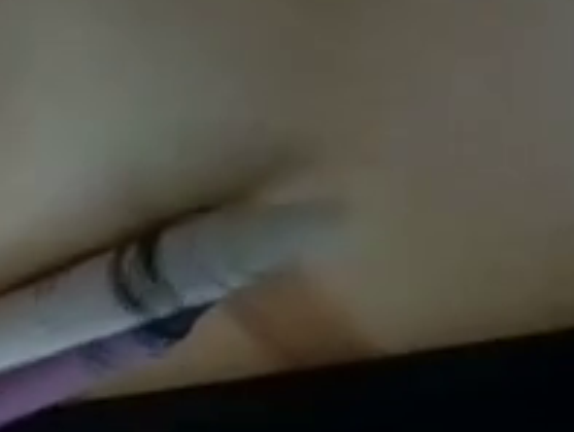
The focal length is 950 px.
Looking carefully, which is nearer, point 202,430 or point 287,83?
point 287,83

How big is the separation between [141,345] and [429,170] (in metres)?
0.040

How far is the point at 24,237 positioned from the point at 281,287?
1.21 inches

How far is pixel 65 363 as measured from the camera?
11.6 cm

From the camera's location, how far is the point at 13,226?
85 mm

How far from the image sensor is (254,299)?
11.0cm

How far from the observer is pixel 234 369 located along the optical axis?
0.136m

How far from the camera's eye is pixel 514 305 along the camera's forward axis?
0.117 meters

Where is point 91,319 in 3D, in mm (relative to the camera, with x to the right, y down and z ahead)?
(-21, 11, 98)

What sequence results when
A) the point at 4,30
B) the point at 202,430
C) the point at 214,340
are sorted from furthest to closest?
the point at 202,430, the point at 214,340, the point at 4,30

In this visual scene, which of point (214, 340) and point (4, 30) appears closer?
point (4, 30)

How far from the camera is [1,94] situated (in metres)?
0.066

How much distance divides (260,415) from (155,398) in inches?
0.70

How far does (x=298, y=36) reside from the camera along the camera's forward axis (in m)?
0.064

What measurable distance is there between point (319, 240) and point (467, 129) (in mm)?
21

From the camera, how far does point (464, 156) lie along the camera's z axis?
0.267 ft

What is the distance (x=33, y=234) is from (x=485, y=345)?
2.70 inches

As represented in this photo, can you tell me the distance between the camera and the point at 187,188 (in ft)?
0.269

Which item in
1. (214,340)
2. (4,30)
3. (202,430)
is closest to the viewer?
(4,30)

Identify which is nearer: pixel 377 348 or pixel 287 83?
pixel 287 83

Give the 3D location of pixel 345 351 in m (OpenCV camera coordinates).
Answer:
(0.008, 0.018, 0.131)

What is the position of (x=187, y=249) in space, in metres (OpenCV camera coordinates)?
(-0.009, 0.003, 0.089)

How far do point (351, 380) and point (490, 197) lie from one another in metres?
0.061
